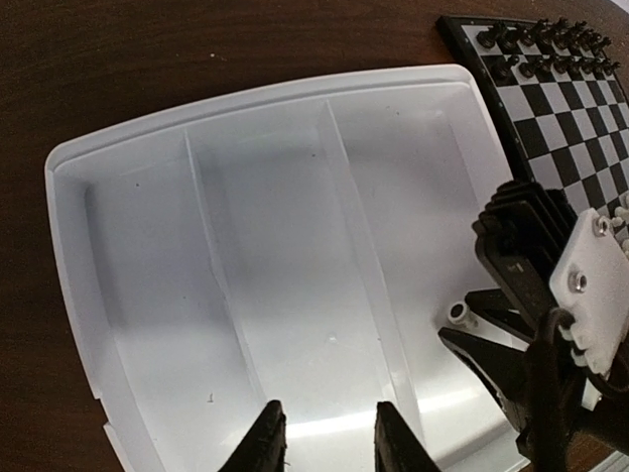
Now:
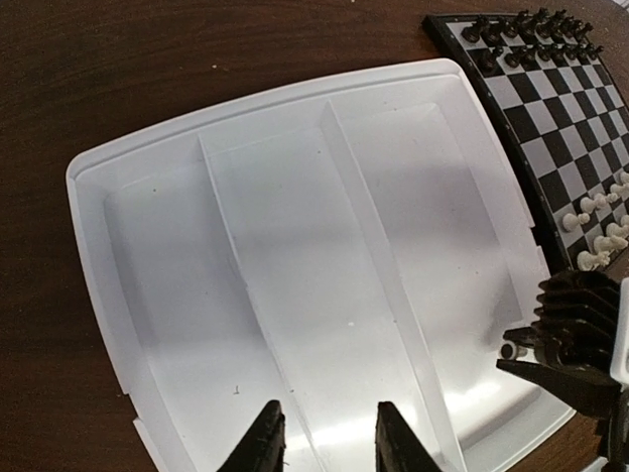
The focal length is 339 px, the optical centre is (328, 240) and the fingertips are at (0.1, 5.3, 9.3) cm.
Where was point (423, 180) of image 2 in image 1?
[421, 193]
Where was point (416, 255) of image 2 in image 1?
[407, 272]
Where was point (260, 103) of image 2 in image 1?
[254, 100]
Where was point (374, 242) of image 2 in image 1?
[362, 255]
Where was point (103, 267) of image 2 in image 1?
[79, 264]
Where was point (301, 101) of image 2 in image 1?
[298, 100]
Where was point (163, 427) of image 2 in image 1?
[134, 430]
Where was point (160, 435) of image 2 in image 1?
[131, 440]
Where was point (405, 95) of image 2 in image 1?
[410, 100]
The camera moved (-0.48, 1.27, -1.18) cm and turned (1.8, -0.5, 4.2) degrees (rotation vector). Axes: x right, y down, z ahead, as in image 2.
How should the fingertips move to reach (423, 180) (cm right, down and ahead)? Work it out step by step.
Match in image 1: (421, 193)
Lens distortion: small
With the camera's turn undone = (421, 193) rotated by (-1.8, 0.5, -4.2) degrees = (420, 197)
Shift in y = 197 - 180 = 17 px
Pixels from centre = 197 - 240 = -43 px
Depth = (focal length · move down - pixels from centre · move ahead) / shift = (339 · 1.27 - (-43) · (-1.18)) / 17 = (430.53 - 50.74) / 17 = 379.79 / 17 = 22.3 cm
Right of the camera ≈ 6.6 cm
Down from the camera ≈ -4.1 cm
From the fingertips = (right, down, depth) - fingertips = (6.6, -4.1, 22.3) - (0.1, 5.3, 9.3) = (6.5, -9.4, 13.0) cm
If I closed now, would that point be between the fingertips? no
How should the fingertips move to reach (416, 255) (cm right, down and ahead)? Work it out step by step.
Match in image 1: (407, 272)
Lens distortion: small
With the camera's turn undone = (407, 272) rotated by (-1.8, 0.5, -4.2) degrees = (413, 277)
Shift in y = 277 - 255 = 22 px
Pixels from centre = 277 - 240 = 37 px
Depth = (focal length · move down - pixels from centre · move ahead) / shift = (339 · 1.27 - 37 · (-1.18)) / 22 = (430.53 - (-43.66)) / 22 = 474.19 / 22 = 21.6 cm
Right of the camera ≈ 5.8 cm
Down from the camera ≈ 1.0 cm
From the fingertips = (right, down, depth) - fingertips = (5.8, 1.0, 21.6) - (0.1, 5.3, 9.3) = (5.7, -4.3, 12.3) cm
If I closed now, would that point be between the fingertips? no
